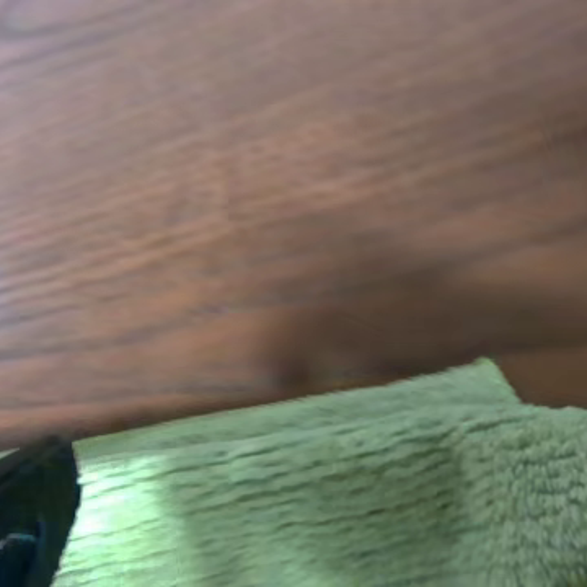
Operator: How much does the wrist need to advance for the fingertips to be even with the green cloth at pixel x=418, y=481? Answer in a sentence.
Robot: Ignoring sideways offset, the green cloth at pixel x=418, y=481 is ahead of the fingertips along the gripper's axis by 2.1 centimetres.
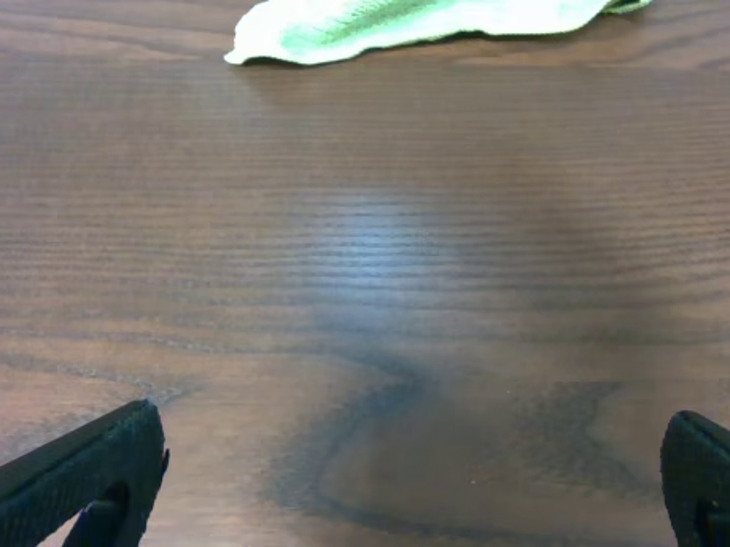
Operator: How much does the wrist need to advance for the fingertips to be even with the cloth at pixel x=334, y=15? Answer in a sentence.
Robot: Ignoring sideways offset, the cloth at pixel x=334, y=15 is ahead of the fingertips along the gripper's axis by 23.0 centimetres.
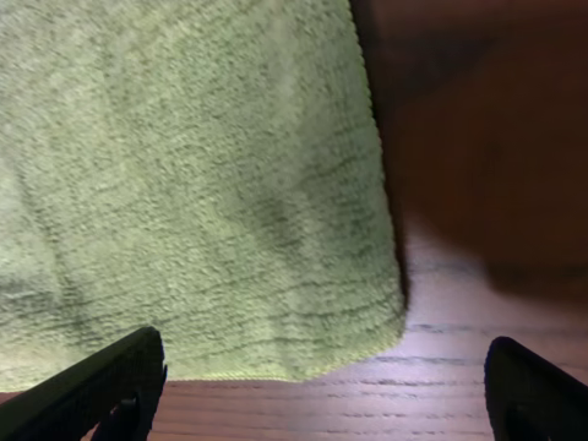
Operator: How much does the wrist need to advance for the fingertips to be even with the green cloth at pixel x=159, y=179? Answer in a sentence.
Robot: Ignoring sideways offset, the green cloth at pixel x=159, y=179 is ahead of the fingertips along the gripper's axis by 5.6 centimetres.
